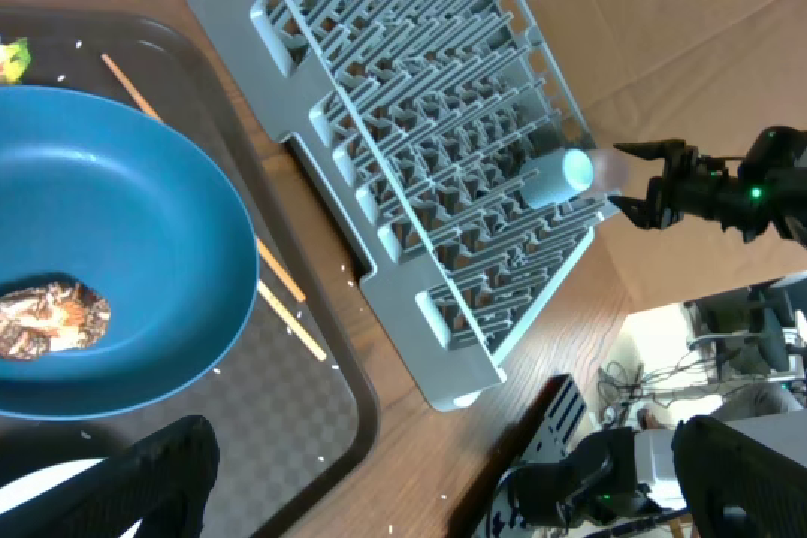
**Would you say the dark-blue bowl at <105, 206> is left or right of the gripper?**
left

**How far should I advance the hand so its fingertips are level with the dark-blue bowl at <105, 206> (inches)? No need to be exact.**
Around 10 in forward.

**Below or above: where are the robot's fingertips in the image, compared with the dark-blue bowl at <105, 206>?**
The robot's fingertips appear below the dark-blue bowl at <105, 206> in the image.

